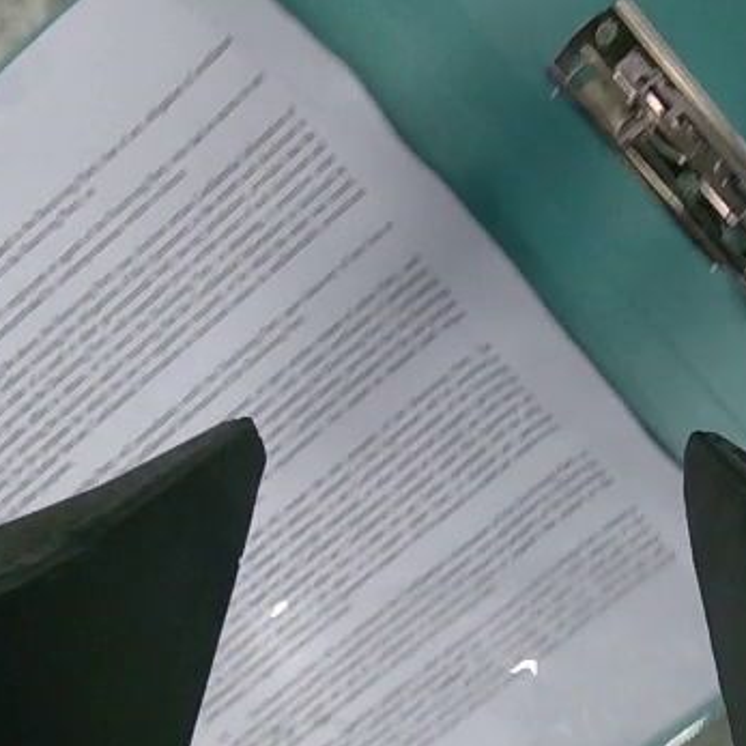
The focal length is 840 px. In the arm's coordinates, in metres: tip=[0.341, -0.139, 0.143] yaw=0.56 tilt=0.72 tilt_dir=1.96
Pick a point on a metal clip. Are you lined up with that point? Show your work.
Metal clip: pixel (615, 67)
Going straight down, the gripper lands at: (425, 334)
Error right in the picture ≈ 0.059 m
Error up in the picture ≈ 0.085 m
Picture right, in the arm's axes = (cos(yaw), sin(yaw)) = (cos(0.56), sin(0.56)) = (0.847, 0.531)
Picture up, in the arm's axes = (-sin(yaw), cos(yaw)) = (-0.531, 0.847)
Move = error right · picture right + error up · picture up = 0.059 · (0.847, 0.531) + 0.085 · (-0.531, 0.847) = (0.005, 0.103) m
New position = tip + move = (0.341, -0.139) + (0.005, 0.103) = (0.346, -0.036) m
Length of the move = √(0.005² + 0.103²) = 0.103 m
Lined up (within 0.02 m)? 0.103 ≥ 0.02, so no
